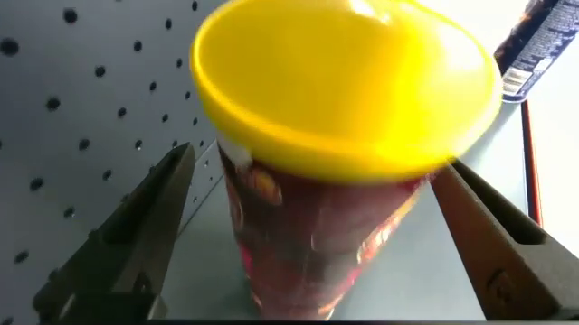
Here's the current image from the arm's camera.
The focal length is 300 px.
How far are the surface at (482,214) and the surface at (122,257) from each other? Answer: Roughly 3.9 in.
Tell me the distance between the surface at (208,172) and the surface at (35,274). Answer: About 5.7 in, straight-line.
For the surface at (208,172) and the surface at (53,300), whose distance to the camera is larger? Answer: The farther one is the surface at (208,172).
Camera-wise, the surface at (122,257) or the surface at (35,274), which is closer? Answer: Closer: the surface at (122,257)
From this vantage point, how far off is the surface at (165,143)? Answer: Maybe 8.0 in.
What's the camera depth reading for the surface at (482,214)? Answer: The camera is 3.4 in from the surface at (482,214).
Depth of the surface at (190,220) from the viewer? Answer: Around 10.6 in.
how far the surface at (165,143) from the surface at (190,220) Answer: It's about 3.6 in.
